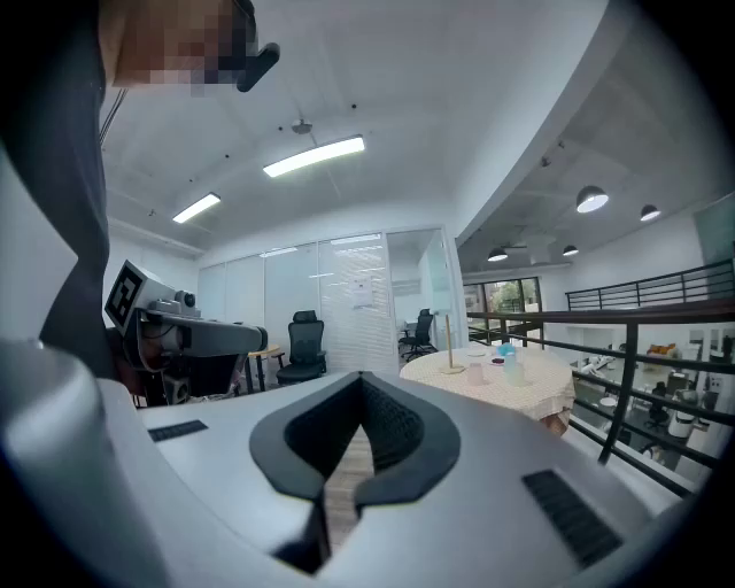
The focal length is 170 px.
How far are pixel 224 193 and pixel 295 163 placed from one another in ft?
7.463

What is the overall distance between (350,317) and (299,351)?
890 millimetres

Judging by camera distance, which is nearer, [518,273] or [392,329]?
[392,329]

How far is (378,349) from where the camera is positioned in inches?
97.65

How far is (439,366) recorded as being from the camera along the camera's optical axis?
101.2 centimetres

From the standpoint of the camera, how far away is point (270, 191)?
285.9 cm

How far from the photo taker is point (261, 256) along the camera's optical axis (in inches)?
115.78

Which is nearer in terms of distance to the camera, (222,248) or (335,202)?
(335,202)

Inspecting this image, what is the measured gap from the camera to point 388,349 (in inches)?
96.69

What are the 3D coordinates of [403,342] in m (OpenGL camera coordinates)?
(0.907, -1.231, -3.875)

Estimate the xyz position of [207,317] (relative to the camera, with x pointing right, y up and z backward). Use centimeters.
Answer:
(-348.9, -61.6, -304.7)

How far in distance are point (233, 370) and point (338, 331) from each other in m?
2.510

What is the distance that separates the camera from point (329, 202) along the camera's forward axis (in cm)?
281.2

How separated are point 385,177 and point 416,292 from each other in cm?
351.8

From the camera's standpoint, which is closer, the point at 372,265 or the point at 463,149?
the point at 463,149

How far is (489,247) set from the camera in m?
4.578

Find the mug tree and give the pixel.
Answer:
(448, 345)

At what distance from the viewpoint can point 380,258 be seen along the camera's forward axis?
2.608 metres
